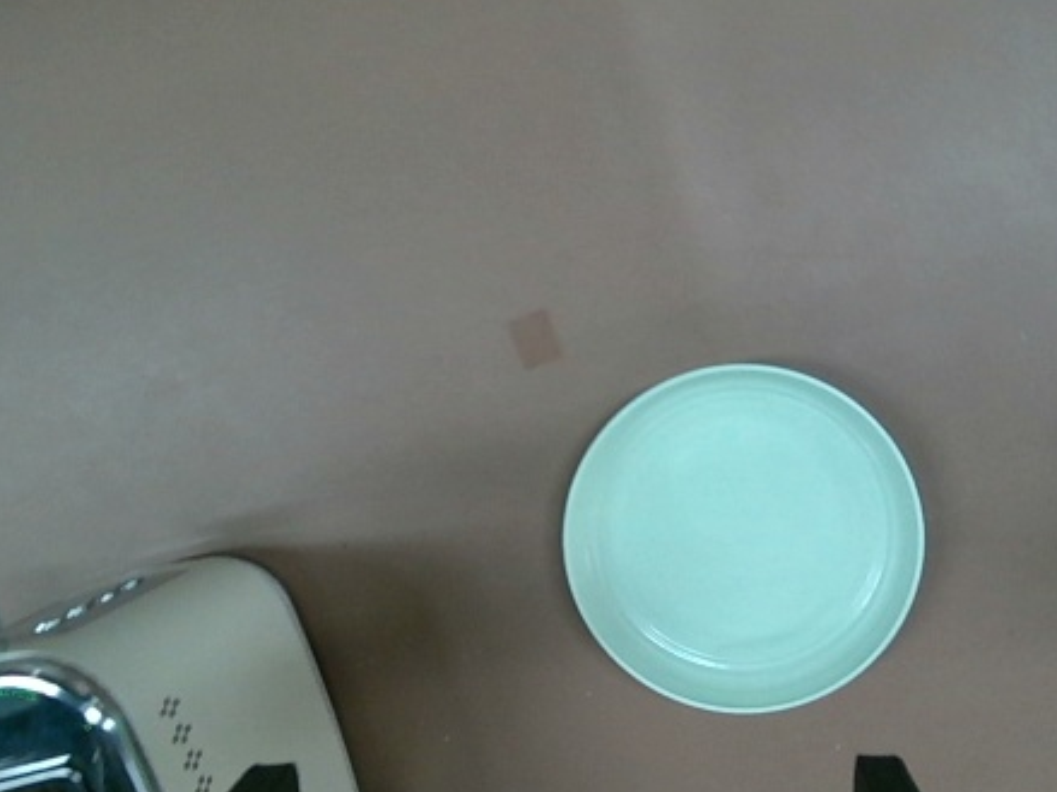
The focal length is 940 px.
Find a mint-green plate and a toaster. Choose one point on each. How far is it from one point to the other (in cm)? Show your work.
Mint-green plate: at (745, 523), depth ≈ 53.2 cm
Toaster: at (92, 728), depth ≈ 38.4 cm
Offset in the image plane ≈ 29.5 cm
Depth offset = 53.2 − 38.4 = 14.8 cm
Total distance = √(offset in the image plane² + depth offset²) = √(29.5² + 14.8²) = 33.0 cm
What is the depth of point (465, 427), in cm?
54.1
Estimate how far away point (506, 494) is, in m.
0.546
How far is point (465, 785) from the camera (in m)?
0.574
